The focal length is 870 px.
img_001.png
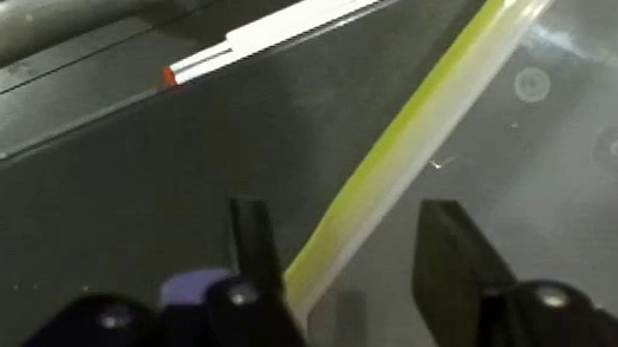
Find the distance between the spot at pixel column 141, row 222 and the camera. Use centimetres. 23.1 cm
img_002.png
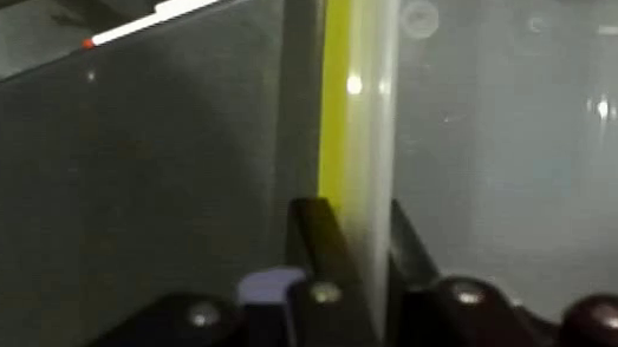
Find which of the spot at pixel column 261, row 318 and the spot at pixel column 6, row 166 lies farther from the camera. the spot at pixel column 6, row 166
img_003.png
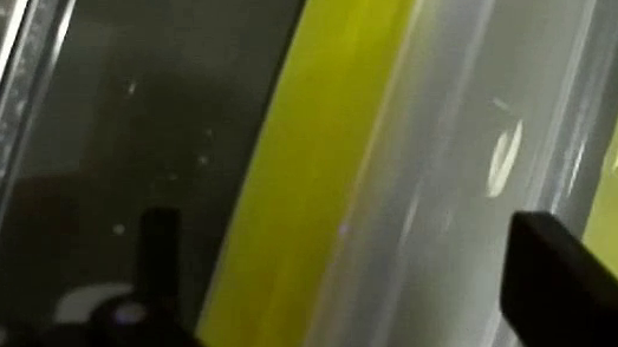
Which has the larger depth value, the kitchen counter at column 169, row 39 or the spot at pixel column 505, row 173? the spot at pixel column 505, row 173
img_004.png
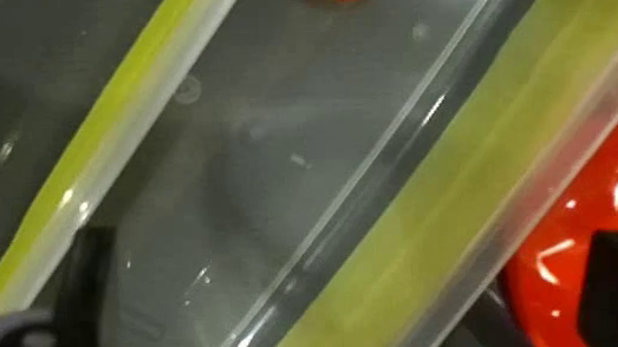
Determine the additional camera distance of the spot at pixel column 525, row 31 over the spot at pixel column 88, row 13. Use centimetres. 4.6 cm
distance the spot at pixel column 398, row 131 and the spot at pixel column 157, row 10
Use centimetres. 9.6 cm
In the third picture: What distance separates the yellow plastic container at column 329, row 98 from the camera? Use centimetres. 17.1 cm
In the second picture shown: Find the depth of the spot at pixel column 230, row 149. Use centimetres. 21.0 cm
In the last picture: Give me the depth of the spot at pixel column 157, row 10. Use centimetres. 26.4 cm
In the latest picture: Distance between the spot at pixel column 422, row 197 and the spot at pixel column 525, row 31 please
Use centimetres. 6.6 cm
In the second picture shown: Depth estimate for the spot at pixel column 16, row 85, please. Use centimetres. 20.2 cm
